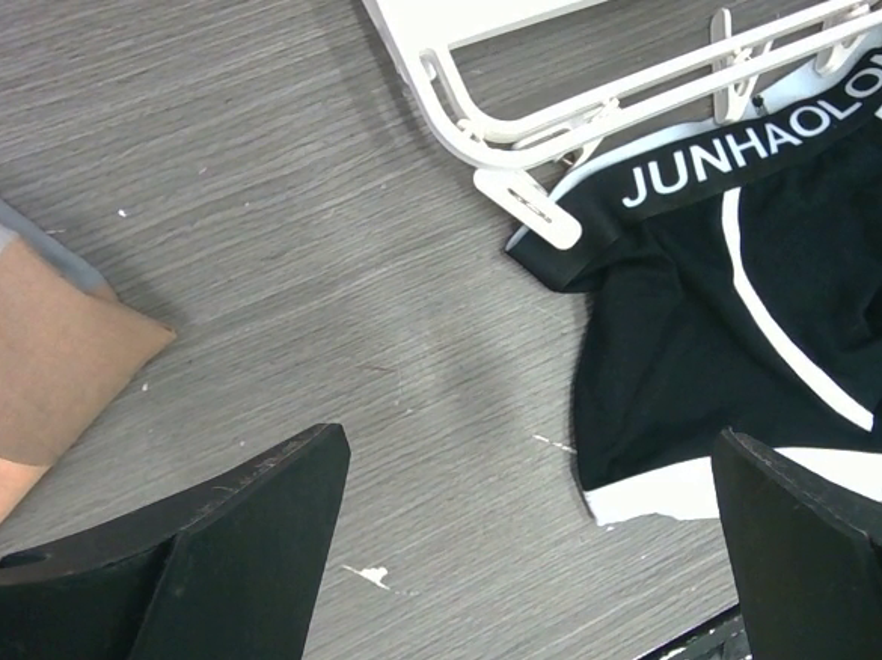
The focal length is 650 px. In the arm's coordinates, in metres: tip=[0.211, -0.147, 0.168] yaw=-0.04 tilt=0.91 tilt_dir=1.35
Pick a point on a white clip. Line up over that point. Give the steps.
White clip: pixel (735, 97)
Where the gripper would land: (454, 410)
Gap right in the picture: about 0.128 m
Gap up in the picture: about 0.145 m
Picture right, in the arm's axes = (cos(yaw), sin(yaw)) = (cos(-0.04), sin(-0.04)) = (0.999, -0.040)
Picture up, in the arm's axes = (-sin(yaw), cos(yaw)) = (0.040, 0.999)
Move = gap right * picture right + gap up * picture up = 0.128 * (0.999, -0.040) + 0.145 * (0.040, 0.999) = (0.134, 0.140) m
New position = tip + move = (0.211, -0.147) + (0.134, 0.140) = (0.345, -0.007) m
Distance to move = sqrt(0.134^2 + 0.140^2) = 0.194 m
Already lined up (within 0.02 m)? 0.194 >= 0.02, so no
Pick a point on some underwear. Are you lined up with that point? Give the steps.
Underwear: pixel (831, 252)
Where the gripper would land: (454, 410)
Gap right in the picture: about 0.190 m
Gap up in the picture: about 0.078 m
Picture right, in the arm's axes = (cos(yaw), sin(yaw)) = (cos(-0.04), sin(-0.04)) = (0.999, -0.040)
Picture up, in the arm's axes = (-sin(yaw), cos(yaw)) = (0.040, 0.999)
Move = gap right * picture right + gap up * picture up = 0.190 * (0.999, -0.040) + 0.078 * (0.040, 0.999) = (0.193, 0.070) m
New position = tip + move = (0.211, -0.147) + (0.193, 0.070) = (0.404, -0.077) m
Distance to move = sqrt(0.193^2 + 0.070^2) = 0.205 m
Lined up (within 0.02 m)? 0.205 >= 0.02, so no
